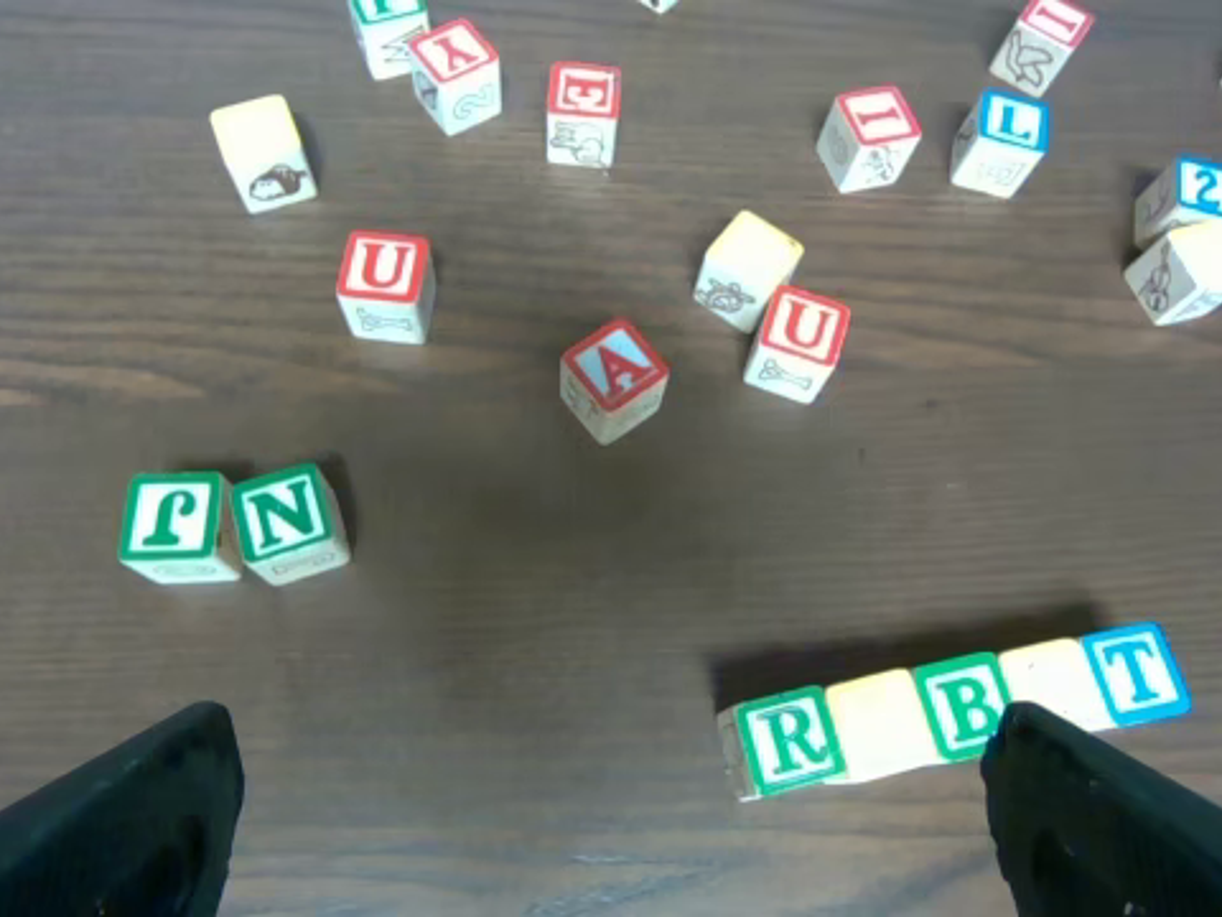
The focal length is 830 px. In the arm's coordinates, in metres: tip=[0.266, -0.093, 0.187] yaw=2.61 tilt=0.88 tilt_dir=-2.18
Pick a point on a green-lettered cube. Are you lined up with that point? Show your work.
Green-lettered cube: at (286, 510)
Going straight down, the gripper lands at: (544, 800)
Gap right in the picture ≈ -0.089 m
Gap up in the picture ≈ 0.087 m
Picture right, in the arm's axes = (cos(yaw), sin(yaw)) = (cos(2.61), sin(2.61)) = (-0.862, 0.507)
Picture up, in the arm's axes = (-sin(yaw), cos(yaw)) = (-0.507, -0.862)
Move = gap right × picture right + gap up × picture up = -0.089 × (-0.862, 0.507) + 0.087 × (-0.507, -0.862) = (0.033, -0.120) m
Target = tip + move = (0.266, -0.093) + (0.033, -0.120) = (0.299, -0.213) m
Length of the move = √(0.033² + (-0.120)²) = 0.124 m
Lined up (within 0.02 m)? 0.124 ≥ 0.02, so no
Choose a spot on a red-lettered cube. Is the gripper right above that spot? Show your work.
Red-lettered cube: at (586, 85)
Going straight down, the gripper lands at: (544, 800)
Gap right in the picture ≈ 0.007 m
Gap up in the picture ≈ 0.280 m
Picture right, in the arm's axes = (cos(yaw), sin(yaw)) = (cos(2.61), sin(2.61)) = (-0.862, 0.507)
Picture up, in the arm's axes = (-sin(yaw), cos(yaw)) = (-0.507, -0.862)
Move = gap right × picture right + gap up × picture up = 0.007 × (-0.862, 0.507) + 0.280 × (-0.507, -0.862) = (-0.148, -0.238) m
Target = tip + move = (0.266, -0.093) + (-0.148, -0.238) = (0.118, -0.331) m
Length of the move = √((-0.148)² + (-0.238)²) = 0.280 m
Lined up (within 0.02 m)? 0.280 ≥ 0.02, so no
